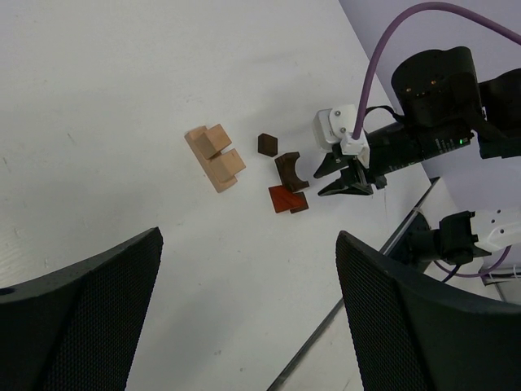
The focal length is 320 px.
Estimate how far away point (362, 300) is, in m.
0.110
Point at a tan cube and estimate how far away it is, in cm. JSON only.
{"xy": [214, 138], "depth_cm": 40.3}
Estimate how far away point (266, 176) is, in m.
0.499
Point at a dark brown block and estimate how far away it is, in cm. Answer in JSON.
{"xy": [266, 142], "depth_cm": 49.8}
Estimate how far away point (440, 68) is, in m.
0.301
